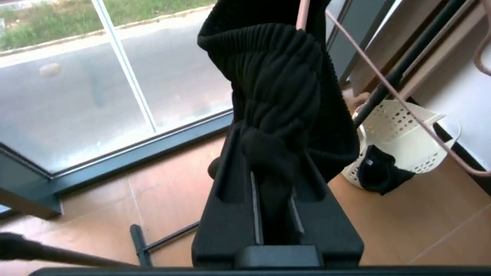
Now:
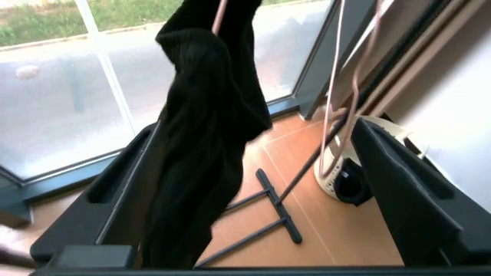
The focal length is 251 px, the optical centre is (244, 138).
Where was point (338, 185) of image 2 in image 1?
[362, 173]
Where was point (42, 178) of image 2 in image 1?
[69, 171]
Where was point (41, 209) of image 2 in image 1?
[71, 201]
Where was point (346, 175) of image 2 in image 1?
[370, 163]
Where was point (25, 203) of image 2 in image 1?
[55, 196]
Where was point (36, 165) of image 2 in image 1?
[63, 160]
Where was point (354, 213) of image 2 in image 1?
[379, 202]
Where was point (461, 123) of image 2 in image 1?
out of view
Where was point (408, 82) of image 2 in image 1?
[437, 63]
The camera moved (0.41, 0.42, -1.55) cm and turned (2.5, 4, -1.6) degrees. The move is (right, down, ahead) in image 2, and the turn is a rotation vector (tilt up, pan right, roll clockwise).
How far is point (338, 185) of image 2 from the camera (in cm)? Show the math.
Same point in image 1: (362, 173)
Lens distortion: small
With the camera's turn undone = (362, 173) rotated by (-2.5, -4, 1.6) degrees = (341, 186)
Parallax in x = 341 - 338 = 3 px, too small to triangulate
Estimated depth ≈ 111.6 cm
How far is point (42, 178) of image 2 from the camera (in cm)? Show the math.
Same point in image 1: (69, 171)
Lens distortion: small
With the camera's turn undone = (69, 171) rotated by (-2.5, -4, 1.6) degrees = (39, 179)
Parallax in x = 39 - 42 = -3 px, too small to triangulate
Estimated depth ≈ 115.2 cm
